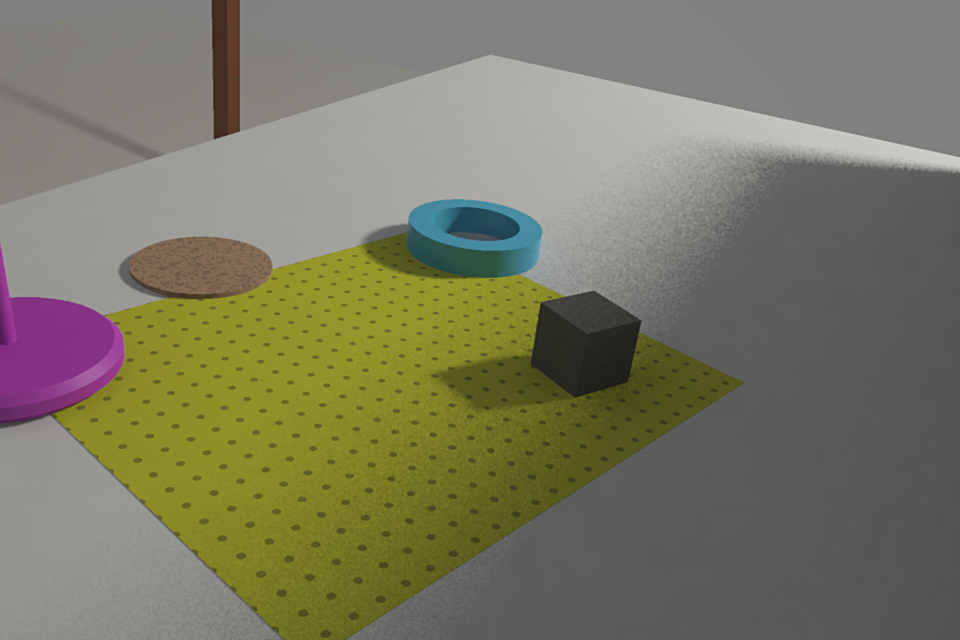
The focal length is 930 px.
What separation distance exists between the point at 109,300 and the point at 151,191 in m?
0.217

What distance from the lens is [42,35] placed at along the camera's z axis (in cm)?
525.4

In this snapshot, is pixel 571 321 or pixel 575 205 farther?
pixel 575 205

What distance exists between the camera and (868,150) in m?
1.264

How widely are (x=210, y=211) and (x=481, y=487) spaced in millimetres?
425

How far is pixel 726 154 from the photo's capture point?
3.816ft

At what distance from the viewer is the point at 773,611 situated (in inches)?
17.62

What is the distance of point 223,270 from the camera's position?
69.7 centimetres

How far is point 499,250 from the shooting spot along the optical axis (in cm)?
74.1

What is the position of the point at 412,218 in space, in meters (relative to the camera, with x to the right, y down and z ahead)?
(-0.057, -0.086, 0.781)

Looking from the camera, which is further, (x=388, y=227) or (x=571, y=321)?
(x=388, y=227)

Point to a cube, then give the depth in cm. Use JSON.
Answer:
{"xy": [585, 342], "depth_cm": 58.2}

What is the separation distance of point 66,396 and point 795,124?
3.706ft

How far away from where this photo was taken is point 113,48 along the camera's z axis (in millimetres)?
5177

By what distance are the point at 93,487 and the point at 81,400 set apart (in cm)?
7.7

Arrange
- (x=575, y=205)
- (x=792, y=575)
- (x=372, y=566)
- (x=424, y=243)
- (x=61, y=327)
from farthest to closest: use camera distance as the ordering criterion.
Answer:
(x=575, y=205)
(x=424, y=243)
(x=61, y=327)
(x=792, y=575)
(x=372, y=566)

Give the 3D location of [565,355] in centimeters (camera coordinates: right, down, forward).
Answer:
(5.5, 2.3, 60.0)

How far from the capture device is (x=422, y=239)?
75.4cm
